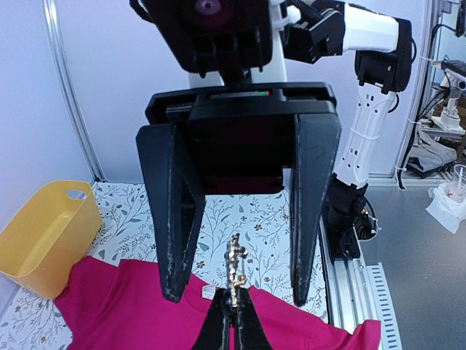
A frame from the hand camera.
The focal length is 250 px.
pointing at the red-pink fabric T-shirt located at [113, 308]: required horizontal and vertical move 9.1 in to the left / 12.9 in down
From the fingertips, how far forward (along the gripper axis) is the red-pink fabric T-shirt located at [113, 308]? 7.3 in
